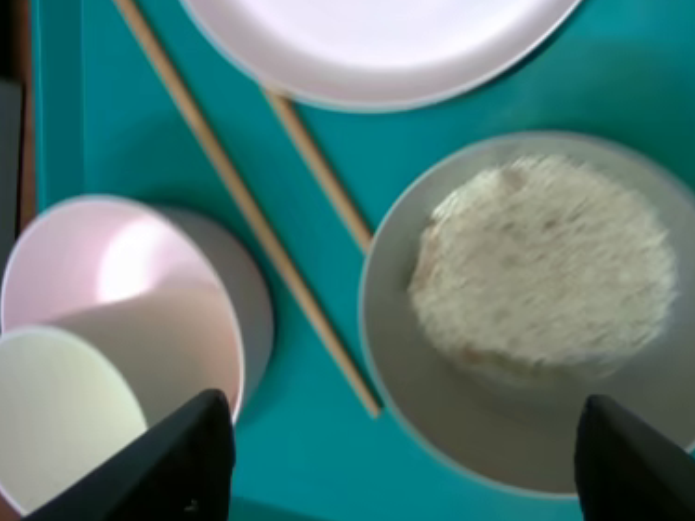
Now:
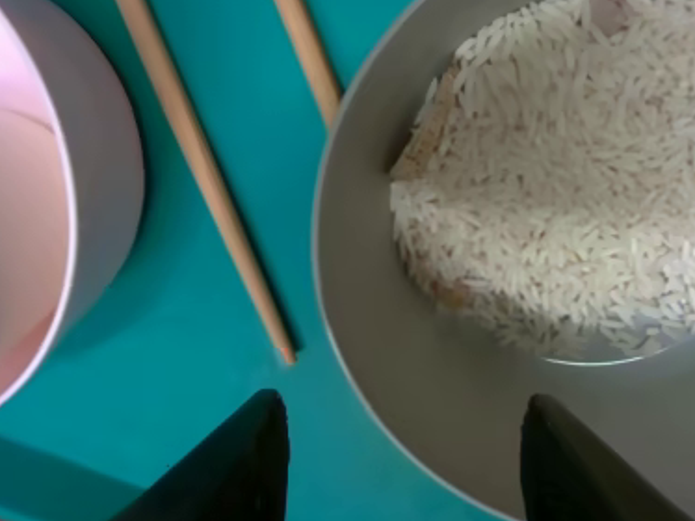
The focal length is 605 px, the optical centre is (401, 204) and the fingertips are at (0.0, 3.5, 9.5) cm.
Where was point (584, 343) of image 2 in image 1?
[557, 377]
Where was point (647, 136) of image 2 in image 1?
[553, 244]
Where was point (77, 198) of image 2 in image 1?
[238, 325]
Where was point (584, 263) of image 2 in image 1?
[538, 326]
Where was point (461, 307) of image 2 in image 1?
[471, 364]
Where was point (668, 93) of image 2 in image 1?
[558, 218]
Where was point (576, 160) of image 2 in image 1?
[514, 265]
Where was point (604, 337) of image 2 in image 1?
[570, 371]
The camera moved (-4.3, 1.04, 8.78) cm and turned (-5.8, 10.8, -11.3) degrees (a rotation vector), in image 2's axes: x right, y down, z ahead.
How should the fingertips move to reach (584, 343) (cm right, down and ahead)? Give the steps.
Same point in image 1: (557, 377)
Lens distortion: small
Without the rotation = (557, 377) rotated by (5.8, -10.8, 11.3) degrees = (409, 324)
Parallax in x = 409 - 584 = -175 px
Pixels from centre = 409 - 401 = 8 px
Depth = (focal length × move right - pixels from centre × move ahead) / parallax = (605 × (-4.3) - 8 × 8.78) / (-175) = (-2601.5 - 70.24) / (-175) = -2671.74 / (-175) = 15.3 cm
Right of the camera = (x - centre x) × depth / focal length = (584 - 401) × 15.3 / 605 = 4.6 cm
Down from the camera = (y - centre y) × depth / focal length = (343 - 204) × 15.3 / 605 = 3.5 cm
From the fingertips = (right, down, depth) - fingertips = (4.6, 3.5, 15.3) - (0.0, 3.5, 9.5) = (4.6, 0.0, 5.8) cm
Between the fingers? no
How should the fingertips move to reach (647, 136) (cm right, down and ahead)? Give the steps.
Same point in image 1: (553, 244)
Lens distortion: small
Without the rotation = (553, 244) rotated by (5.8, -10.8, 11.3) degrees = (432, 200)
Parallax in x = 432 - 647 = -215 px
Pixels from centre = 432 - 401 = 31 px
Depth = (focal length × move right - pixels from centre × move ahead) / parallax = (605 × (-4.3) - 31 × 8.78) / (-215) = (-2601.5 - 272.18) / (-215) = -2873.68 / (-215) = 13.4 cm
Right of the camera = (x - centre x) × depth / focal length = (647 - 401) × 13.4 / 605 = 5.4 cm
Down from the camera = (y - centre y) × depth / focal length = (136 - 204) × 13.4 / 605 = -1.5 cm
From the fingertips = (right, down, depth) - fingertips = (5.4, -1.5, 13.4) - (0.0, 3.5, 9.5) = (5.4, -5.0, 3.9) cm
Between the fingers? no
